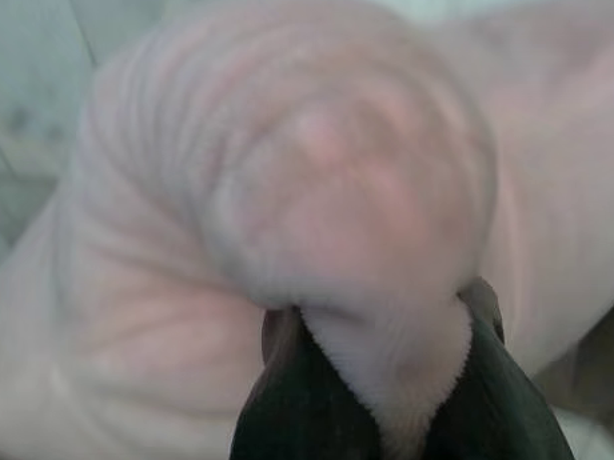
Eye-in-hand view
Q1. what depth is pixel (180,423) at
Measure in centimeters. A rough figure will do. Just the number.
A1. 12

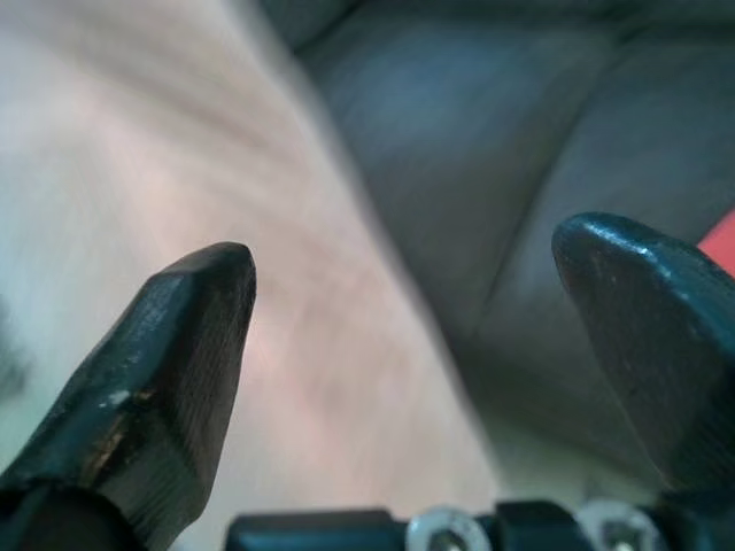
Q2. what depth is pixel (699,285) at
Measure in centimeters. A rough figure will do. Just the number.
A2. 6

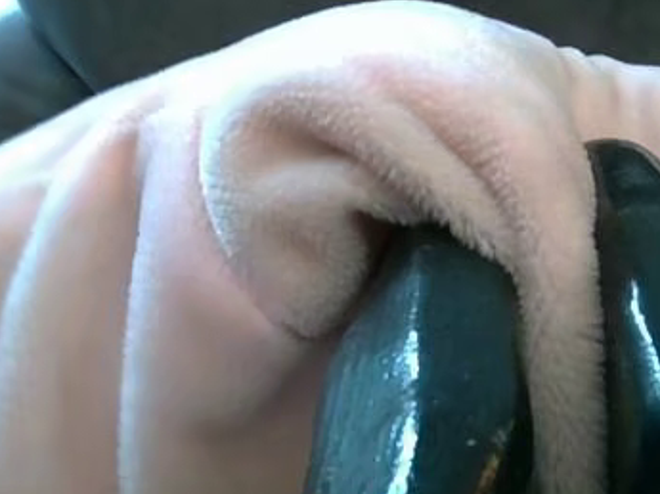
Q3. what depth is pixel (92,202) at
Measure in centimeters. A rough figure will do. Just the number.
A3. 9

